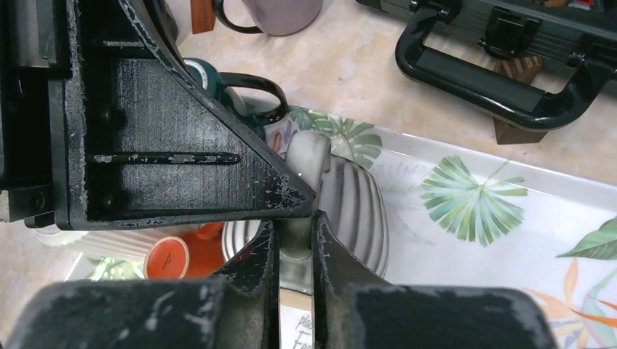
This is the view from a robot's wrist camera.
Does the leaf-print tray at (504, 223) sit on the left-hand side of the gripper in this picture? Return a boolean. False
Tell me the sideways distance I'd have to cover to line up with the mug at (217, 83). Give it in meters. 0.06 m left.
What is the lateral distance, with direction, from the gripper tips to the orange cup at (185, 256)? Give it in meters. Probably 0.08 m left.
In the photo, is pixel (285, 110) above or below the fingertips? Pixel (285, 110) appears above the fingertips in the photo.
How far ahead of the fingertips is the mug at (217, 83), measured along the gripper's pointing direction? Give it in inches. The mug at (217, 83) is 5 in ahead.
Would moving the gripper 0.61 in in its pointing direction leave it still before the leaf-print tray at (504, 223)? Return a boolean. True
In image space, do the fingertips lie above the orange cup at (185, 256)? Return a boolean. True.
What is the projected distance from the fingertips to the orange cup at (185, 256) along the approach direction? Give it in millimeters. 17 mm.
